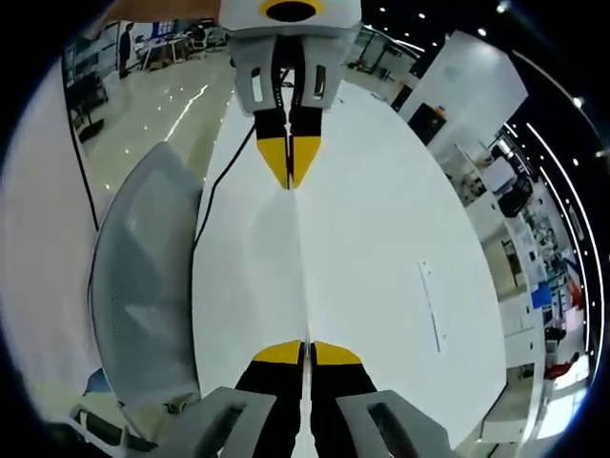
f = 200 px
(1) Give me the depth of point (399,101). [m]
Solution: Around 2.390 metres
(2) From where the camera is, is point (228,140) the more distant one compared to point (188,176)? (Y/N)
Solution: Y
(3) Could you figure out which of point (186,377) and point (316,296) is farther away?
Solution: Point (316,296)
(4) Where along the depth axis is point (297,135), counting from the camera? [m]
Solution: Around 0.130 metres
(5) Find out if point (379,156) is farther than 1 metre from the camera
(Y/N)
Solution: N
